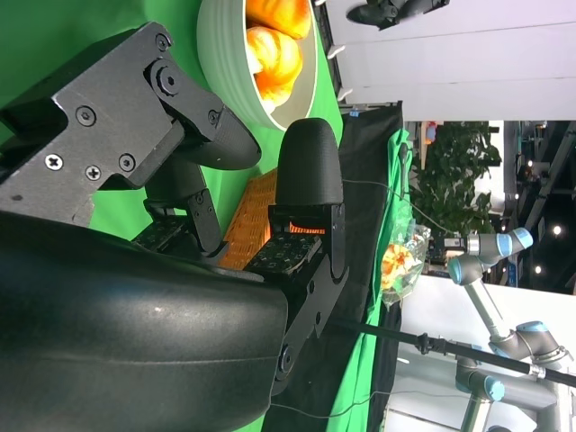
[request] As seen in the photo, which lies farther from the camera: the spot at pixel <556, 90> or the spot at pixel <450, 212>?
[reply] the spot at pixel <450, 212>
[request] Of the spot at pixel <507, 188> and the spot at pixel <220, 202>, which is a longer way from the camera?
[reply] the spot at pixel <507, 188>
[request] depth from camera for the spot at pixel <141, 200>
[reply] ~0.34 m
